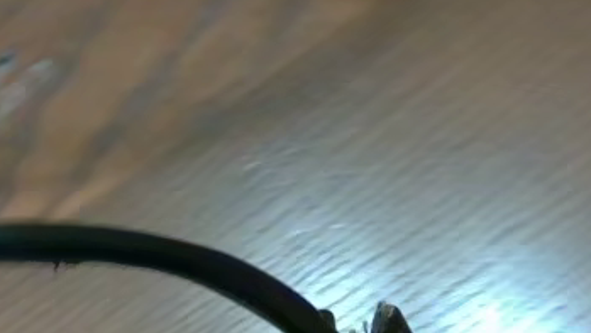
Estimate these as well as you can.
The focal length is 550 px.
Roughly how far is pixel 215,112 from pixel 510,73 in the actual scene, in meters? 0.094 m
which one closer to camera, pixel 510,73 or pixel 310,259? Closer: pixel 510,73
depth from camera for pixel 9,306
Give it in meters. It's about 0.214 m away.
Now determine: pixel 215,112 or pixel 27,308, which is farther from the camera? Pixel 27,308 is more distant.
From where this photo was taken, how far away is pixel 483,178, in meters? I'd say 0.176 m.
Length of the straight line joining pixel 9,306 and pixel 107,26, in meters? roughly 0.114 m
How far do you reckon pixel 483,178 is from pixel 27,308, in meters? approx 0.172 m
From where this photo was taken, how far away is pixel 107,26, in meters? Around 0.177 m.
